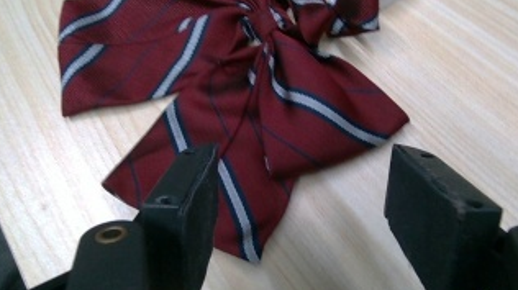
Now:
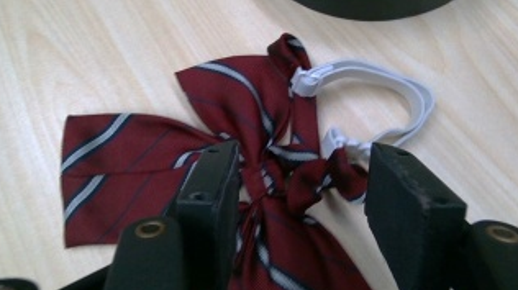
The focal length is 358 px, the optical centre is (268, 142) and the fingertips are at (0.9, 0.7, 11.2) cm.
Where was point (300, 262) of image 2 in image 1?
[321, 84]
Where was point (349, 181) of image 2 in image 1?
[359, 0]
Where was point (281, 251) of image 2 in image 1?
[299, 74]
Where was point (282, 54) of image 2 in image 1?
out of view
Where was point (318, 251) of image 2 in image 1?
[338, 84]
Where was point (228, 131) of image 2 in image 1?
out of view
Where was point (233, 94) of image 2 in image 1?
out of view
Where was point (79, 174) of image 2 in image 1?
[77, 41]
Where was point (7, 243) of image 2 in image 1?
out of view
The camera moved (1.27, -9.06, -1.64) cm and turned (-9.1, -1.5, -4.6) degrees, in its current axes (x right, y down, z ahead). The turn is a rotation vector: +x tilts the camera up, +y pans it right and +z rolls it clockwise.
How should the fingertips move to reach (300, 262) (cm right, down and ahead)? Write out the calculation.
Same point in image 1: (321, 84)
Lens distortion: small
Corrected for the turn = (321, 84) rotated by (9.1, 1.5, 4.6) degrees = (340, 28)
Disparity in y = 28 - 262 = -234 px
Pixels from centre = 28 - 142 = -114 px
Depth = (focal length · move down - pixels from centre · move ahead) / disparity = (358 · (-9.06) - (-114) · (-1.64)) / (-234) = (-3243.48 - 186.96) / (-234) = -3430.44 / (-234) = 14.7 cm
Right of the camera = (x - centre x) · depth / focal length = (300 - 268) · 14.7 / 358 = 1.3 cm
Down from the camera = (y - centre y) · depth / focal length = (262 - 142) · 14.7 / 358 = 4.9 cm
From the fingertips = (right, down, depth) - fingertips = (1.3, 4.9, 14.7) - (0.9, 0.7, 11.2) = (0.4, 4.2, 3.5) cm
Between the fingers? no
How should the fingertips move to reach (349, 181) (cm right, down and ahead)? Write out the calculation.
Same point in image 1: (359, 0)
Lens distortion: small
Corrected for the turn = (359, 0) rotated by (9.1, 1.5, 4.6) degrees = (391, -63)
Disparity in y = -63 - 181 = -244 px
Pixels from centre = -63 - 142 = -205 px
Depth = (focal length · move down - pixels from centre · move ahead) / disparity = (358 · (-9.06) - (-205) · (-1.64)) / (-244) = (-3243.48 - 336.2) / (-244) = -3579.68 / (-244) = 14.7 cm
Right of the camera = (x - centre x) · depth / focal length = (349 - 268) · 14.7 / 358 = 3.3 cm
Down from the camera = (y - centre y) · depth / focal length = (181 - 142) · 14.7 / 358 = 1.6 cm
From the fingertips = (right, down, depth) - fingertips = (3.3, 1.6, 14.7) - (0.9, 0.7, 11.2) = (2.4, 0.9, 3.5) cm
Between the fingers? no
